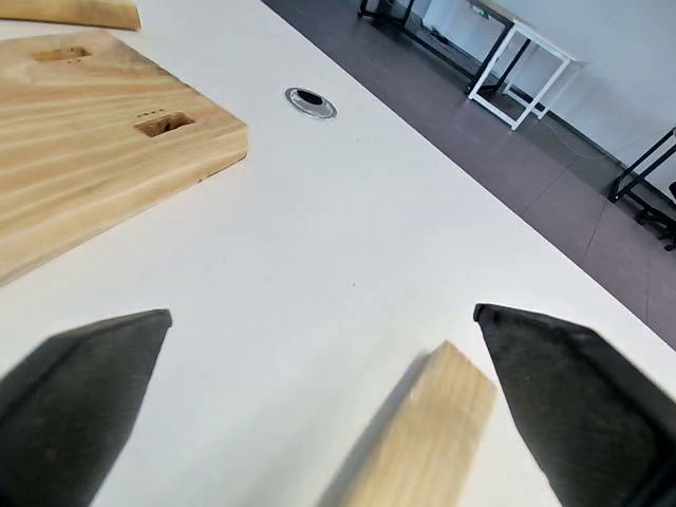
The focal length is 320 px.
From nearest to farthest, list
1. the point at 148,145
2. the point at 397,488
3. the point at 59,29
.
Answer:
the point at 397,488 < the point at 148,145 < the point at 59,29

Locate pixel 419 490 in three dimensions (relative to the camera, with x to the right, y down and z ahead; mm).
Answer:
(37, 94, 141)

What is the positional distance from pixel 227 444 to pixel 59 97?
0.788 feet

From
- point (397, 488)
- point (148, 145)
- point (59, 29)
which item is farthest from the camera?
point (59, 29)

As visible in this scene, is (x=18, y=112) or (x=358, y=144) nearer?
(x=18, y=112)

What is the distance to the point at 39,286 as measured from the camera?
6.02 inches

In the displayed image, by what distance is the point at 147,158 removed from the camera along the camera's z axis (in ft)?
0.650

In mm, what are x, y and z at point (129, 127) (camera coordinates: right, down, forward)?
(-135, -97, 210)

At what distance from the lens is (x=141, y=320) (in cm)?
8.4

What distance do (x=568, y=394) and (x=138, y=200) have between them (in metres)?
0.220

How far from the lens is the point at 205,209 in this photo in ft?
0.715

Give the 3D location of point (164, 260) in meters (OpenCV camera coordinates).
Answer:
(-0.099, -0.009, 0.185)

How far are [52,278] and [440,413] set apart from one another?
207 millimetres

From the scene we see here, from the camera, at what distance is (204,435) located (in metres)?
0.142

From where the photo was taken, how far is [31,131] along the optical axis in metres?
0.180

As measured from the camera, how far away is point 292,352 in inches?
7.04

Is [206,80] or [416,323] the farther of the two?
[206,80]

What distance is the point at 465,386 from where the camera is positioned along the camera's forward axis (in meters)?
0.183

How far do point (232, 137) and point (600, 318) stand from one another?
0.362 metres

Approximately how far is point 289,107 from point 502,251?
260 millimetres

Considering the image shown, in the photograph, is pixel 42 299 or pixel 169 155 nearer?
pixel 42 299

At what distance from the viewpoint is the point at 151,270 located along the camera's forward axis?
179 millimetres

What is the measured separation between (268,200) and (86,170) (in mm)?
110
